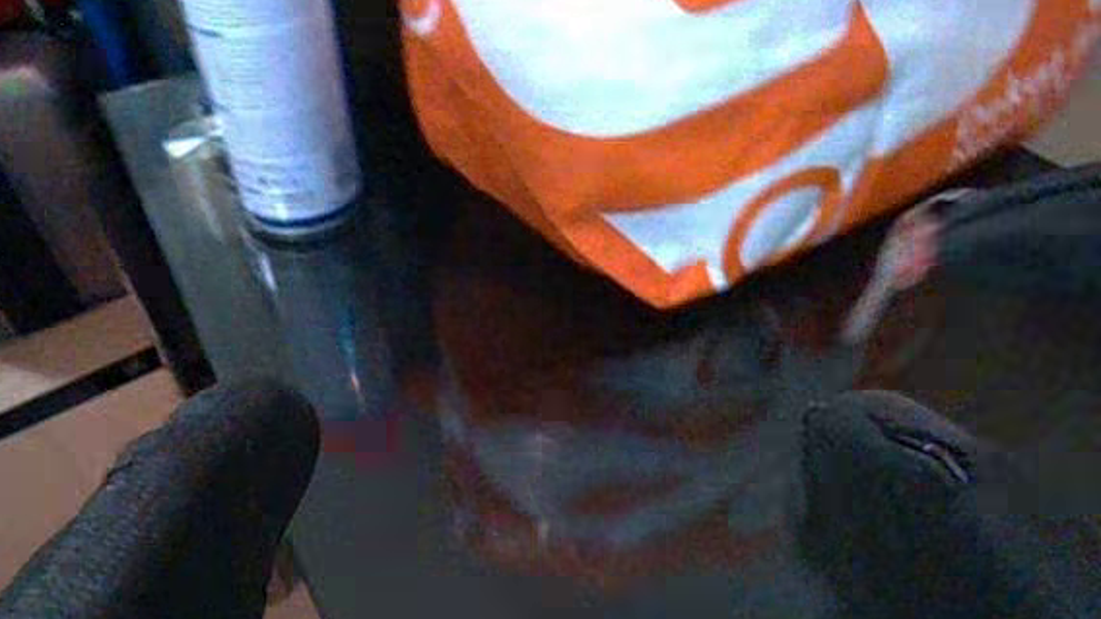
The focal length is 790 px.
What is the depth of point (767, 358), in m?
0.322
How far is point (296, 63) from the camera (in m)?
0.324
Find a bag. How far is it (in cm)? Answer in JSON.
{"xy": [698, 82], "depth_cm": 25.9}
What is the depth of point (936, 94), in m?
0.308
